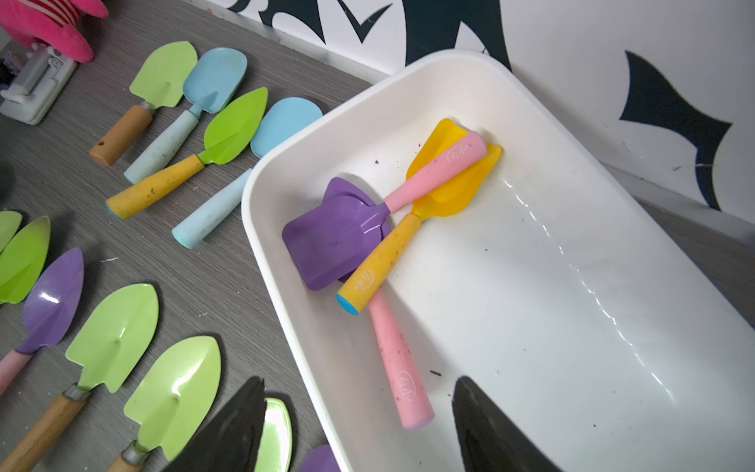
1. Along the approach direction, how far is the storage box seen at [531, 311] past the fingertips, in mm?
roughly 119mm
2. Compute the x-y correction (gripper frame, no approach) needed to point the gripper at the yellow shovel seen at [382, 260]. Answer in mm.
14mm right; 30mm down
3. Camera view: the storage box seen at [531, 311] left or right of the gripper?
right
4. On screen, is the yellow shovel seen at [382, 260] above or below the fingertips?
above
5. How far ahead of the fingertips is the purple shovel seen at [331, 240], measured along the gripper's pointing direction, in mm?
roughly 160mm
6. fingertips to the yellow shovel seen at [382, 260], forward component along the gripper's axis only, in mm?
roughly 132mm
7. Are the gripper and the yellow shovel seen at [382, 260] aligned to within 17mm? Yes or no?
no
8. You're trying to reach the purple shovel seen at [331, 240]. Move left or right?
left
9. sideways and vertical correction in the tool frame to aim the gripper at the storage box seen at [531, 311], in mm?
146mm right; 70mm down
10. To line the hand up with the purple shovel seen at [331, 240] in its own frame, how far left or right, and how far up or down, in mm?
33mm left; 26mm down
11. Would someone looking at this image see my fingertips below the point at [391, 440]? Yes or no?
no
